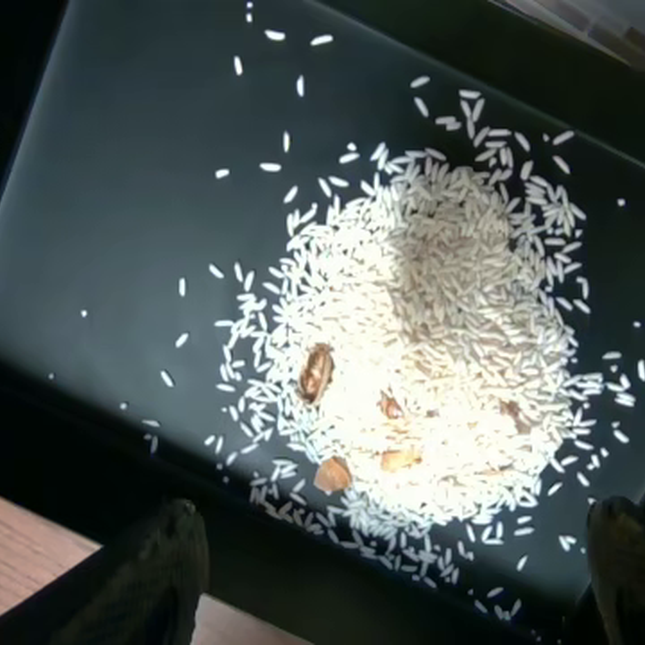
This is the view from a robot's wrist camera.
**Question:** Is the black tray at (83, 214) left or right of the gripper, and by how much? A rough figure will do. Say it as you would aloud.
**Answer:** left: eleven centimetres

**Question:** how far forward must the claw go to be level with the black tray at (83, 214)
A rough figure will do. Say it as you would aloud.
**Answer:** thirteen centimetres

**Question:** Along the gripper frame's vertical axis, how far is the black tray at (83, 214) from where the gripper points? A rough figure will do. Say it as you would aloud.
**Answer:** up: two centimetres

